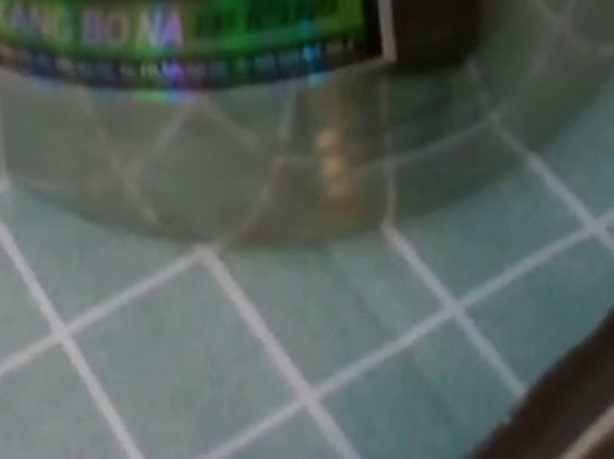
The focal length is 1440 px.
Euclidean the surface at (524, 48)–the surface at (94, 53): 9.4 cm
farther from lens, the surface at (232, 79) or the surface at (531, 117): the surface at (531, 117)
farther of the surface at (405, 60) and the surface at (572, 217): the surface at (572, 217)
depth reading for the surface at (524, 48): 31.5 cm
